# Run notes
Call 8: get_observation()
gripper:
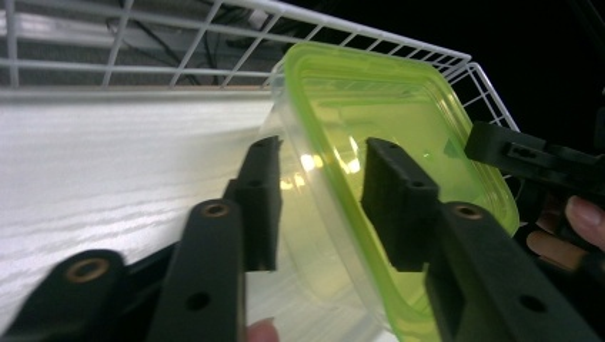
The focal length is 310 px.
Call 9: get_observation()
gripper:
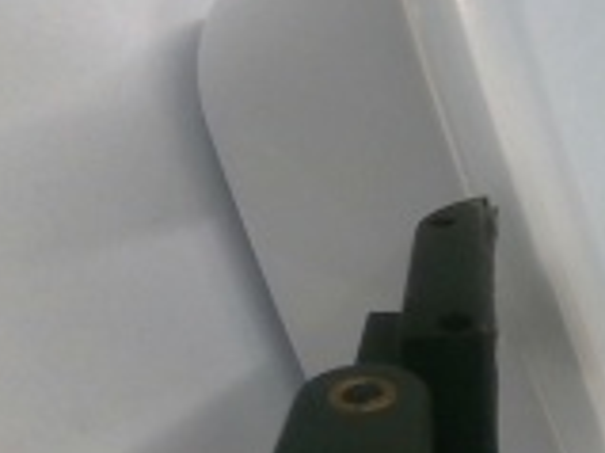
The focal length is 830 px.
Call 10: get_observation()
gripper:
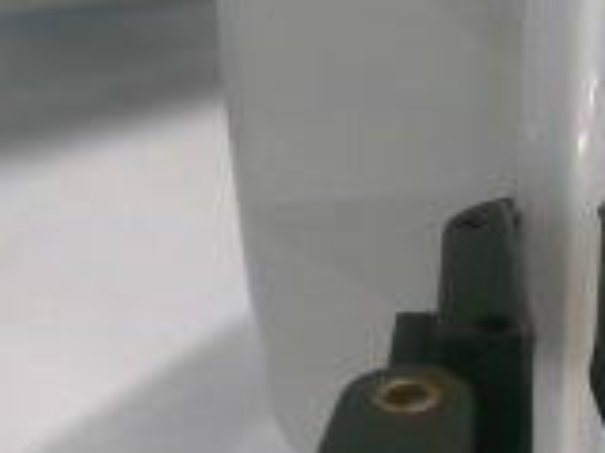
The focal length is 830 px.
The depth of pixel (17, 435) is 212 millimetres.
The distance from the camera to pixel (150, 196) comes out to 269 millimetres.
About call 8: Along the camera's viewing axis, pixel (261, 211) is 76 millimetres out.
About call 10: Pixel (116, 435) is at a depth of 222 millimetres.
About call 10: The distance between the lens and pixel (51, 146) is 263 millimetres.
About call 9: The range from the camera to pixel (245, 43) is 141 millimetres.
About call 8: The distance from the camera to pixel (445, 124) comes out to 199 millimetres.
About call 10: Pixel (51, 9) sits 291 millimetres from the camera.
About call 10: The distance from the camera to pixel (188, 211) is 273 millimetres.
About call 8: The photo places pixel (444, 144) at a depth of 194 millimetres.
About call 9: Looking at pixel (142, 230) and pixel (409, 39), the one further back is pixel (142, 230).
